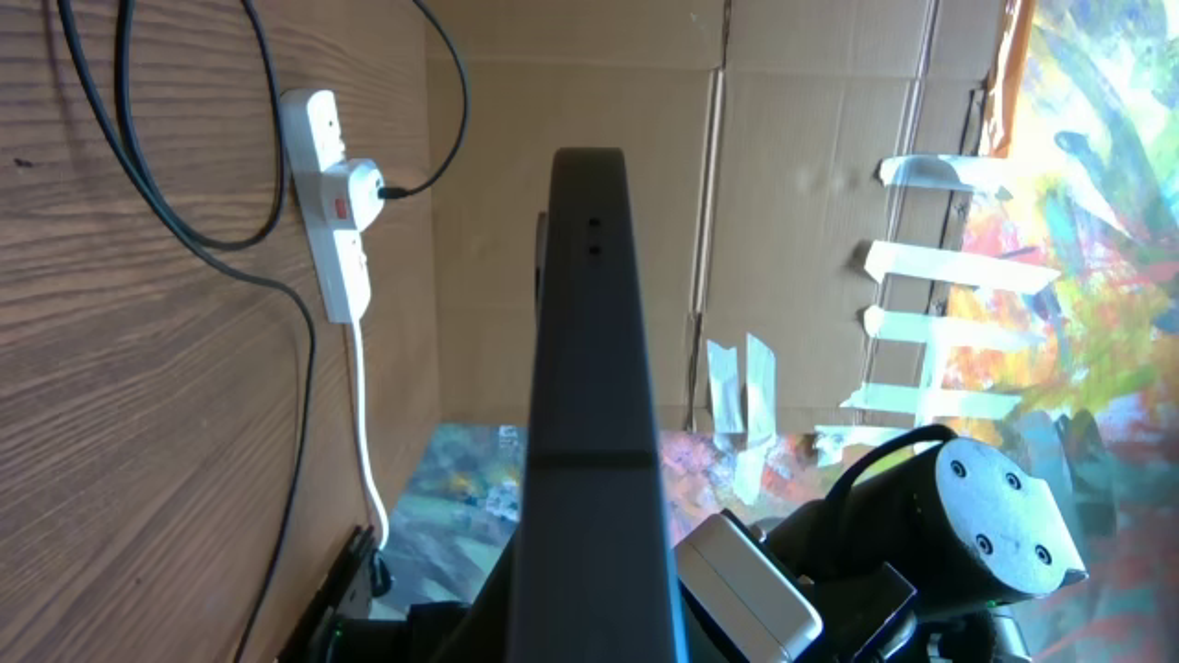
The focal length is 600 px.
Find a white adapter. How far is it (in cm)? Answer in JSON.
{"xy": [338, 181], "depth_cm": 47.8}
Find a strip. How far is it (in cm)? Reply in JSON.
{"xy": [894, 258], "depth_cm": 100.2}
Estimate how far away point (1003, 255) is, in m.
1.007
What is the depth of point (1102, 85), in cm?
93.3
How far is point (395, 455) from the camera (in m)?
0.784
